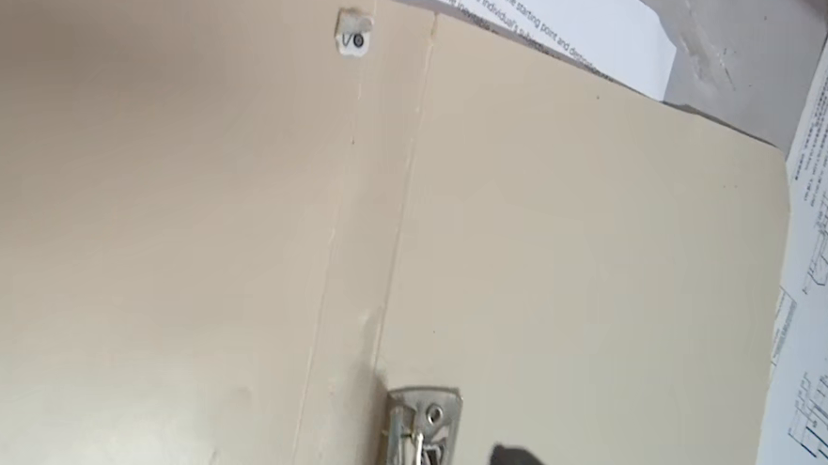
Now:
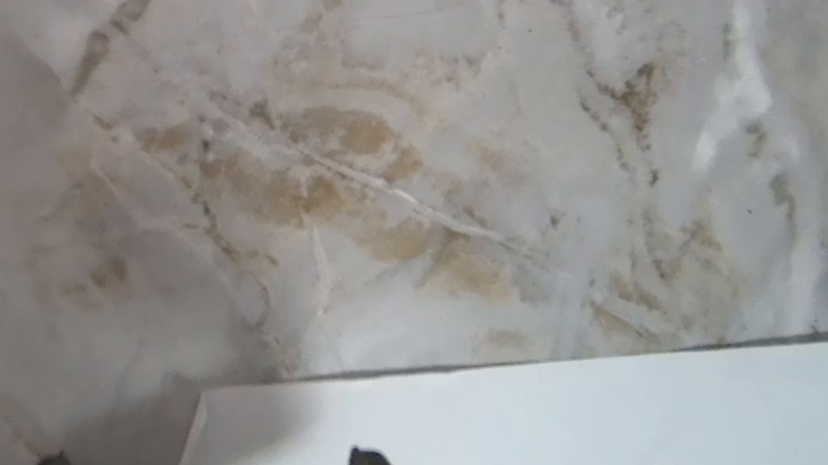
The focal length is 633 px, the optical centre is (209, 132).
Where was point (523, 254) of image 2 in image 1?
out of view
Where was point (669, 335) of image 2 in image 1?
out of view
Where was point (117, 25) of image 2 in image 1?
out of view
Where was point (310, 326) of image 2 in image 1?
out of view
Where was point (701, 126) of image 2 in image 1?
out of view
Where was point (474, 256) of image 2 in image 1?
out of view
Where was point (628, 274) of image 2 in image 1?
out of view
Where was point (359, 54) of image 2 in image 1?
out of view
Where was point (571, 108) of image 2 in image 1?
out of view
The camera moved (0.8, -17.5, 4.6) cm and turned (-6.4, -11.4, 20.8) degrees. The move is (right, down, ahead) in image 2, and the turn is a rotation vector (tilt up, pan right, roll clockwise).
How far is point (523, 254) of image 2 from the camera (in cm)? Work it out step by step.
Same point in image 1: out of view, so can't triangulate
Depth ≈ 11.9 cm
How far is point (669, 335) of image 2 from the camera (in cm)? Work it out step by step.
Same point in image 1: out of view, so can't triangulate
Depth ≈ 13.0 cm
